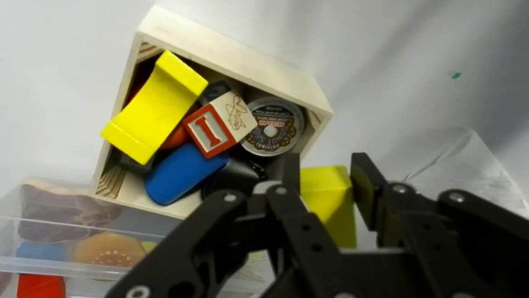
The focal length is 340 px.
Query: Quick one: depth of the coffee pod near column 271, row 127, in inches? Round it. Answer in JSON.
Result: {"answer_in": 10}
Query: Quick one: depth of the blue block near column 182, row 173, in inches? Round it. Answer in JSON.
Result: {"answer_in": 9}
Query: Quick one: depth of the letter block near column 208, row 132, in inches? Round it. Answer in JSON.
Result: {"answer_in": 9}
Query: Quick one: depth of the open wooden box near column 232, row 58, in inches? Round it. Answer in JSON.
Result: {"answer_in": 9}
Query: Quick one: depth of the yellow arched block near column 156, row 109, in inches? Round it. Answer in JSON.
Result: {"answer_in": 8}
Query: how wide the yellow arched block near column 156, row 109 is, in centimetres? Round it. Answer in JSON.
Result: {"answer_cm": 3}
